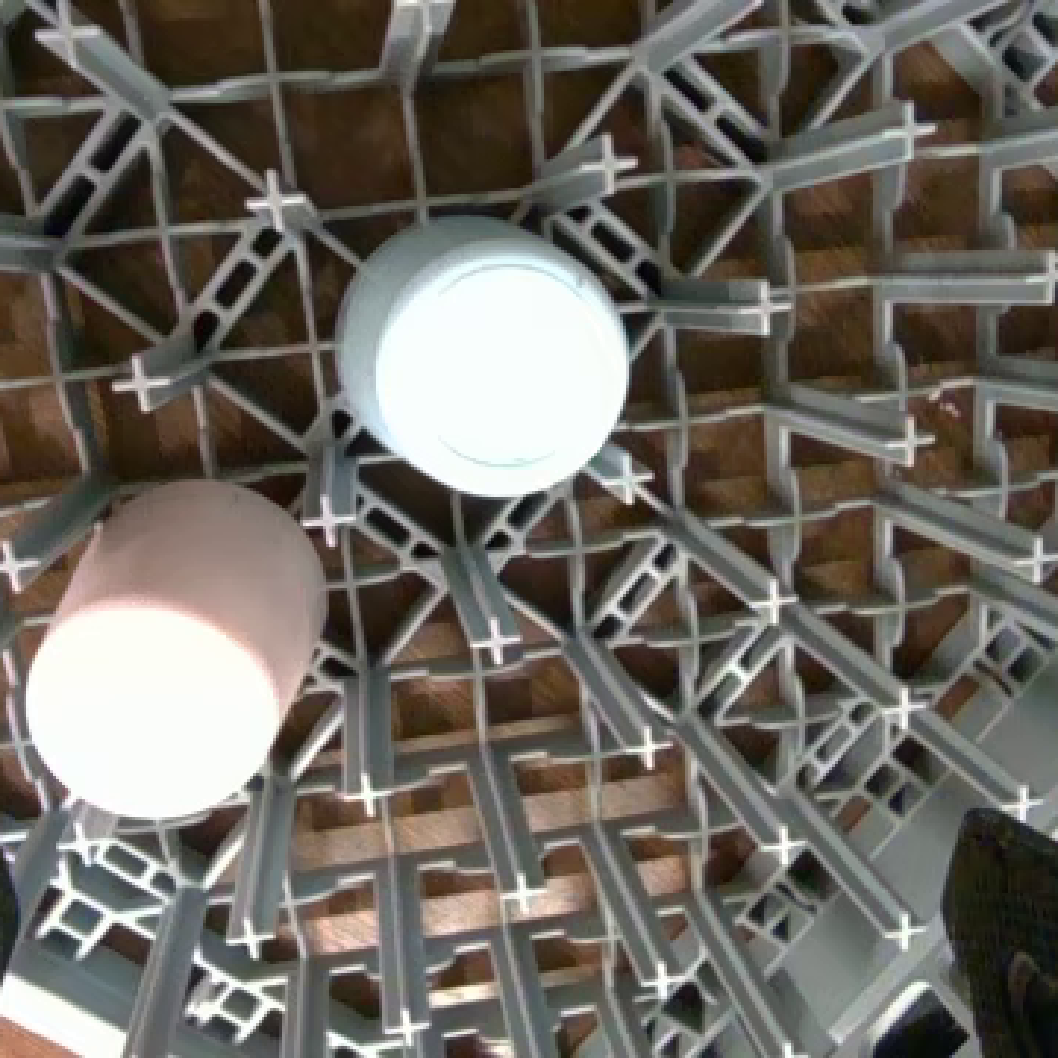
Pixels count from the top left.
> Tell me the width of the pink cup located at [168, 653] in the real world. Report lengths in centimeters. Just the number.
5.9
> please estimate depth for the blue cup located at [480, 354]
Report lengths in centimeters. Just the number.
20.8
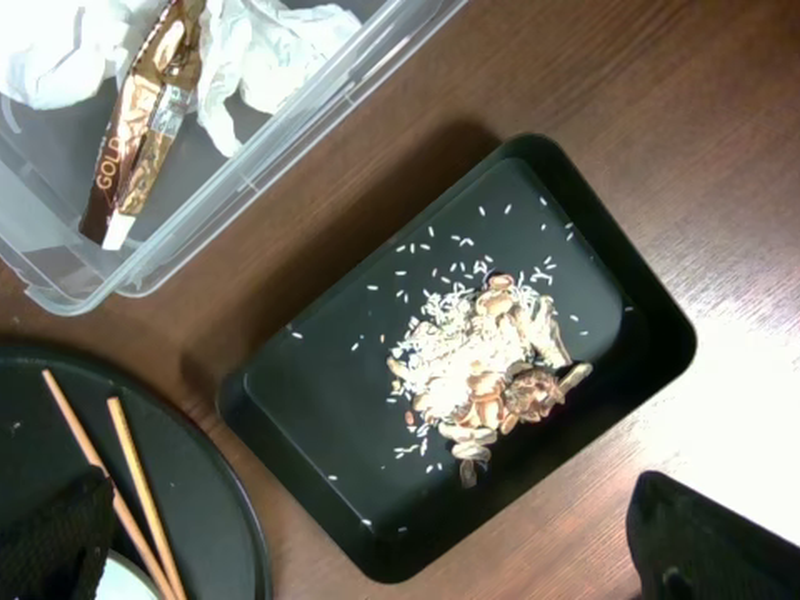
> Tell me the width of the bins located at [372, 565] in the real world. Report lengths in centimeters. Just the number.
19.1
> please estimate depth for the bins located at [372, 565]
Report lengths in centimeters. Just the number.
37.6
